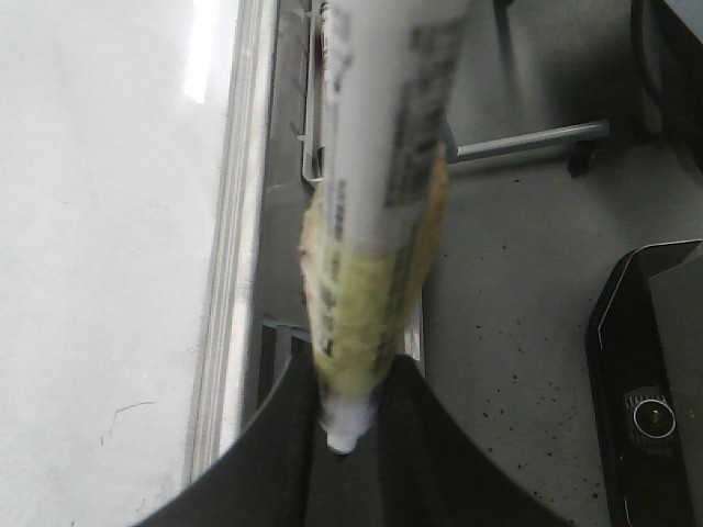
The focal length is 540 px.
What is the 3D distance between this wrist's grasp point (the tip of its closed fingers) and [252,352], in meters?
0.106

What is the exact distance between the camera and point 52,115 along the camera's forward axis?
0.704ft

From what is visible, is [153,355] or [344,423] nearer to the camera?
[344,423]

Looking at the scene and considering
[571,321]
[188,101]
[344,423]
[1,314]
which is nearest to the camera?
[344,423]

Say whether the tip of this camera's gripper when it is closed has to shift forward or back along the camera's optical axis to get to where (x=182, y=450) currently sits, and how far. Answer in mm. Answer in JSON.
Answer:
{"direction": "forward", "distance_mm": 81}

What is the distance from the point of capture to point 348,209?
7.5 cm

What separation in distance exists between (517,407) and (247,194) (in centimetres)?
84.6

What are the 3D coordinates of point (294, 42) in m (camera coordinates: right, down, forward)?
(-0.031, -0.106, 0.290)

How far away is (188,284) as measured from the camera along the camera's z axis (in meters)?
0.216

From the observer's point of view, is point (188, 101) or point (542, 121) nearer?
point (188, 101)

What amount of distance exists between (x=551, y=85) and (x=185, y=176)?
1.095 meters

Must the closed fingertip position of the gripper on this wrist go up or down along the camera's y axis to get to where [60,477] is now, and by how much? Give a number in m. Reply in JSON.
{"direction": "down", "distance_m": 0.045}

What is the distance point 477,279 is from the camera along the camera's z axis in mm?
1058

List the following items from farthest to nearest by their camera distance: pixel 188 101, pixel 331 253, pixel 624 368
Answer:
1. pixel 624 368
2. pixel 188 101
3. pixel 331 253

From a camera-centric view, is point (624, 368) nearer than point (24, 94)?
No

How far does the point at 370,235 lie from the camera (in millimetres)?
78

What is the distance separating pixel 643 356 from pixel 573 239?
9.87 inches

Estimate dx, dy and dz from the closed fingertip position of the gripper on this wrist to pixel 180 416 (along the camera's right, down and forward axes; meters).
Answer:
(-0.063, 0.031, 0.084)

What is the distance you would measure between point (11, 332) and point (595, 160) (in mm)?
1072

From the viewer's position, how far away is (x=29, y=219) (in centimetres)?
20.0

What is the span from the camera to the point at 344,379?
0.329 ft

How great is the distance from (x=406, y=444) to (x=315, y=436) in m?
0.016

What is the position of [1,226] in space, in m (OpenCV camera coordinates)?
(-0.125, -0.005, 0.195)

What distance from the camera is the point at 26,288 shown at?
19.3 centimetres

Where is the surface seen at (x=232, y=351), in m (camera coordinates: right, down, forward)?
(-0.047, 0.043, 0.211)

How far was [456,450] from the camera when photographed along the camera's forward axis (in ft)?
0.256

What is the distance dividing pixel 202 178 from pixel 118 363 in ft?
0.271
